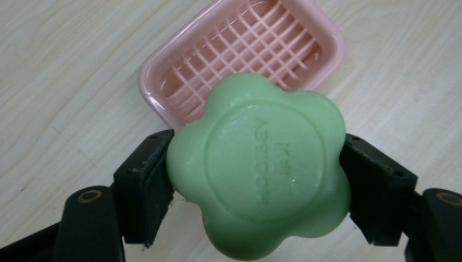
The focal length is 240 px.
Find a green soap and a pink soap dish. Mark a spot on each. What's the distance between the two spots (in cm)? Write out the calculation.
Green soap: at (254, 167), depth ≈ 7.3 cm
Pink soap dish: at (274, 38), depth ≈ 17.6 cm
Offset in the image plane ≈ 8.4 cm
Depth offset = 17.6 - 7.3 = 10.3 cm
Distance = √(offset in the image plane² + depth offset²) = √(8.4² + 10.3²) = 13.3 cm
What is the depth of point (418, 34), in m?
0.187
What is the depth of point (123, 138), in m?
0.174
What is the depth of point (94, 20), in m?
0.180
